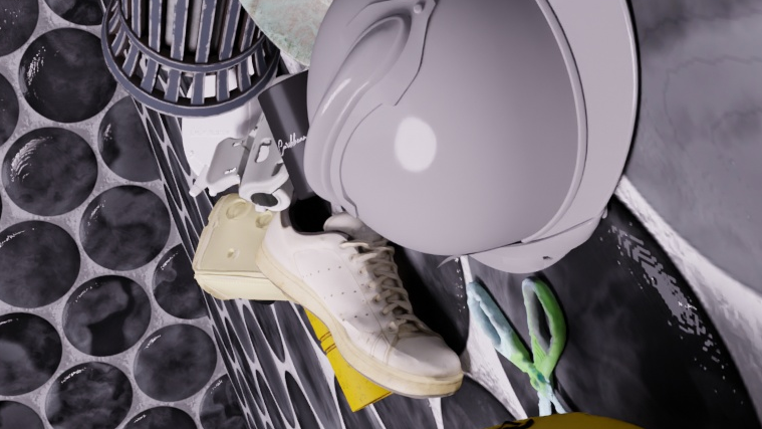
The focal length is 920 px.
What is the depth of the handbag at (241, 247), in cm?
96.1
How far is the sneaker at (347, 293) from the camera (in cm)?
77.8
